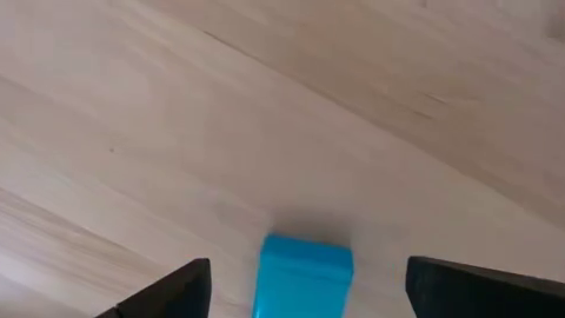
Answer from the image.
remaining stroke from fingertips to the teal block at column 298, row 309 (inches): 1
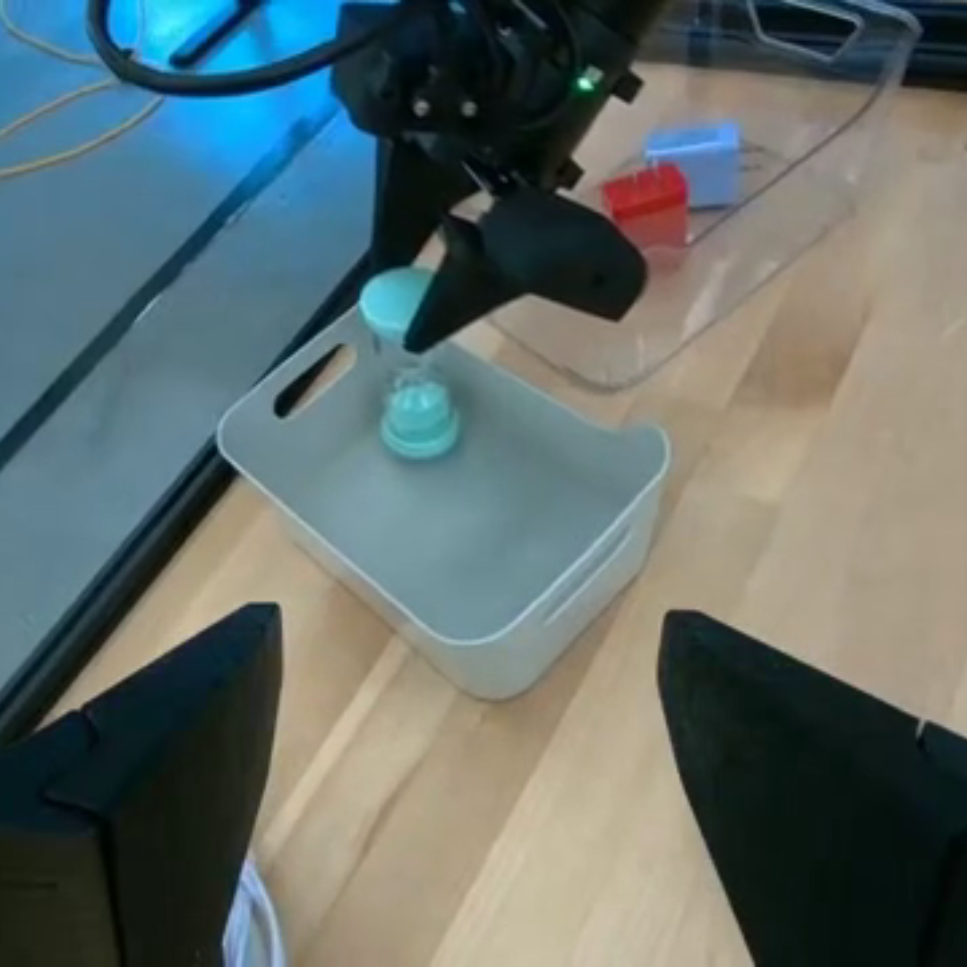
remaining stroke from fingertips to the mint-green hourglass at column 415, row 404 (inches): 14
